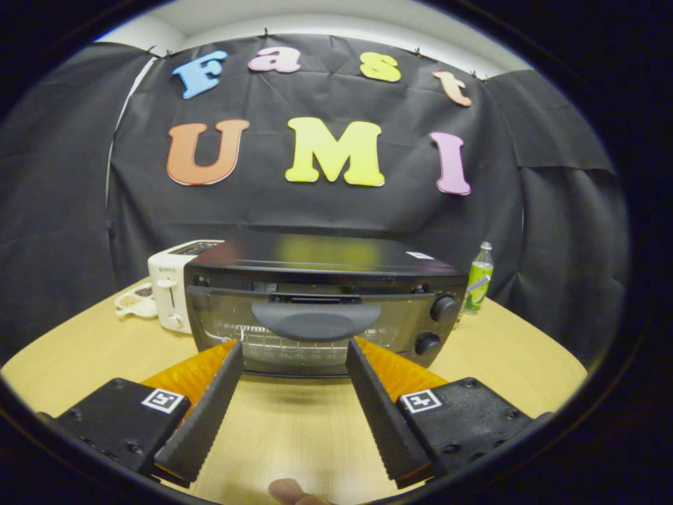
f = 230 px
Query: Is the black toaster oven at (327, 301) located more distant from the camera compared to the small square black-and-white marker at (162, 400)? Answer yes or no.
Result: yes
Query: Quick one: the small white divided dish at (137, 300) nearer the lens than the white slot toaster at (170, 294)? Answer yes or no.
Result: no
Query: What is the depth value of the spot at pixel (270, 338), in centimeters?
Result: 21.0 cm
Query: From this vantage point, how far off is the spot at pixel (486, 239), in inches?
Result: 33.6 in
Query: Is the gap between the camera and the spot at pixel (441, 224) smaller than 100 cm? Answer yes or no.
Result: yes
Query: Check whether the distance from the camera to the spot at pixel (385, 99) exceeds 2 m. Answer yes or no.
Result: no
